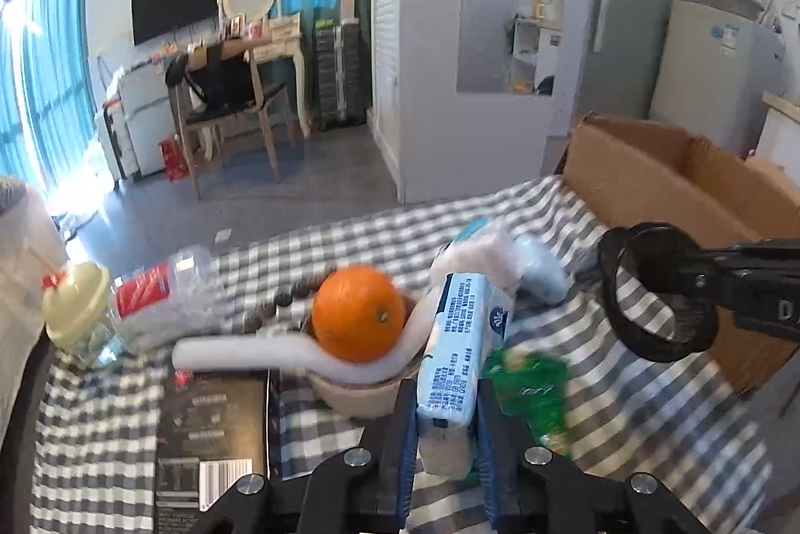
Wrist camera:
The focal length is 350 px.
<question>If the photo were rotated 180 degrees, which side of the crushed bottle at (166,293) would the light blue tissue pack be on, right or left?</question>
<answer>left</answer>
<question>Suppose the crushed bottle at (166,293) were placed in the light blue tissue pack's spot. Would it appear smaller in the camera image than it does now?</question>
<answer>no</answer>
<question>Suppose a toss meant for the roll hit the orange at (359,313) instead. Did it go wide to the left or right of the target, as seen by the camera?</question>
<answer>left</answer>
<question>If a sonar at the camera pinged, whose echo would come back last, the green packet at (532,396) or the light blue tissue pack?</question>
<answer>the green packet</answer>
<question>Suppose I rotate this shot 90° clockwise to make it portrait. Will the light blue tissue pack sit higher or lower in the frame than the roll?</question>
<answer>higher</answer>
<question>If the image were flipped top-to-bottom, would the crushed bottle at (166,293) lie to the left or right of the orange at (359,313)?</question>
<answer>left</answer>
